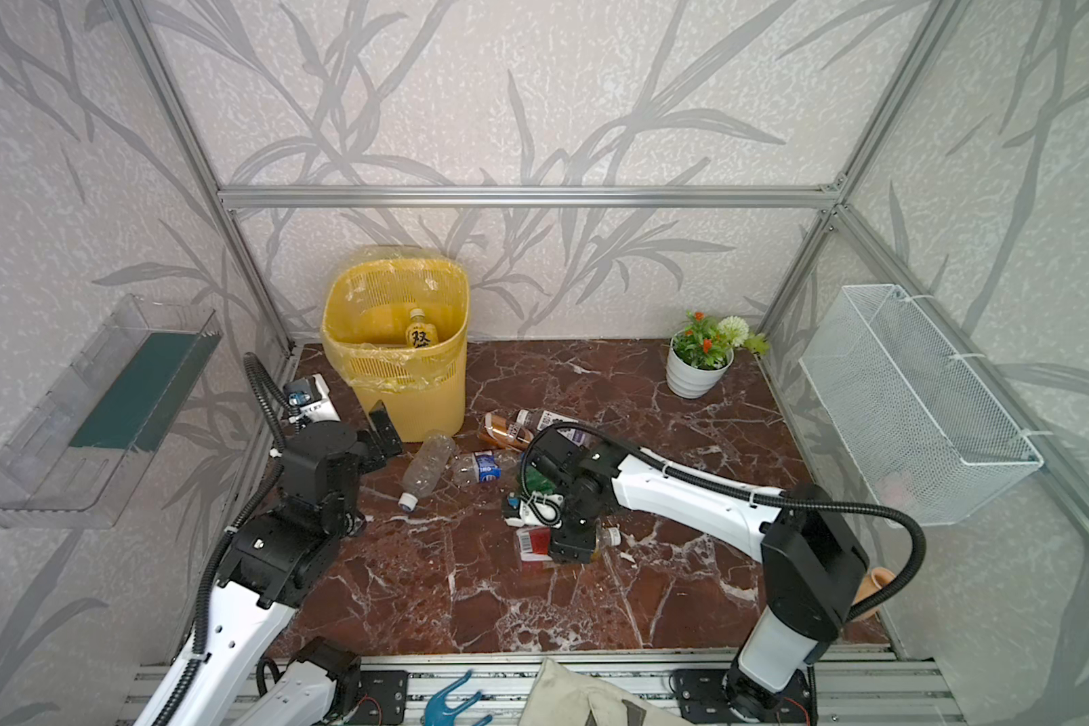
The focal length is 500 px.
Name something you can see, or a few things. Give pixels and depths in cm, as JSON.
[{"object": "white wire mesh basket", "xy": [937, 443], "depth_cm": 63.2}, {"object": "clear crushed bottle white cap", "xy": [428, 468], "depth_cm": 95.1}, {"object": "white pot with flowers", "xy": [699, 354], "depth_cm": 105.2}]
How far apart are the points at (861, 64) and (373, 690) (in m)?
1.246
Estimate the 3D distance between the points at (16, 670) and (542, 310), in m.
1.054
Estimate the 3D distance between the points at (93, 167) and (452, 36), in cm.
55.3
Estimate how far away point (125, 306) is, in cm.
76.7
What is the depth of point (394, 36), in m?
0.778
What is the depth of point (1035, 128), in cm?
63.7
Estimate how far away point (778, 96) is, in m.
0.846
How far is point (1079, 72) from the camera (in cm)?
59.1
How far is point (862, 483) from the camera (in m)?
0.773
